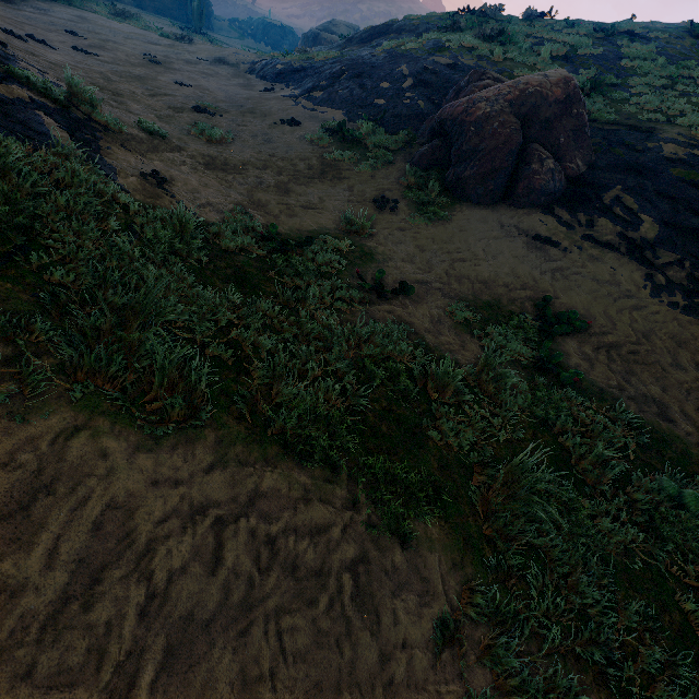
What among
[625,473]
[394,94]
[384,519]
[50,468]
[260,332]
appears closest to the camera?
[50,468]

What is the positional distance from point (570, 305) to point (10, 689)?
23.5 ft

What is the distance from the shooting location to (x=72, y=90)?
5672 mm

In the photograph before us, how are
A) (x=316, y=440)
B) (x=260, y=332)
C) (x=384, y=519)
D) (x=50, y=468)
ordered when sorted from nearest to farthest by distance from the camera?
1. (x=50, y=468)
2. (x=384, y=519)
3. (x=316, y=440)
4. (x=260, y=332)

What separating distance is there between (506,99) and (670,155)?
4313 millimetres

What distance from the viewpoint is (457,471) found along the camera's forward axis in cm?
293

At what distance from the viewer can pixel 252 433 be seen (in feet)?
7.64

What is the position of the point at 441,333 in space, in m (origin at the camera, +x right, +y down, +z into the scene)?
(1.23, -0.21, 4.66)

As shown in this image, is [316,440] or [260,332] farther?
[260,332]

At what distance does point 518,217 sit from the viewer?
25.9 ft

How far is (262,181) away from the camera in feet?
23.4

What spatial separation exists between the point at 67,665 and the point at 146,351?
4.83ft

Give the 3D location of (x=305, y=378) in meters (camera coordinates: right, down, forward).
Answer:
(-0.38, 0.25, 3.00)

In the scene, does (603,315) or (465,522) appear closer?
(465,522)

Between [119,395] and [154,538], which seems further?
[119,395]

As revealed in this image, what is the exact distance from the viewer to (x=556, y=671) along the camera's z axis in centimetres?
204

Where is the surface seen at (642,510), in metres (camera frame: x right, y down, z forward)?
(2.72, 1.50, 3.24)

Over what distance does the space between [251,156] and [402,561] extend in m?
8.91

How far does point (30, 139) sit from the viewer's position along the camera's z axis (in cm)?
342

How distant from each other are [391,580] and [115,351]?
7.01 ft

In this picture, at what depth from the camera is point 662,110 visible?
10.3 metres

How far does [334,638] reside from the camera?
169 centimetres

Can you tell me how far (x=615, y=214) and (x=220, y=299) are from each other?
28.9ft
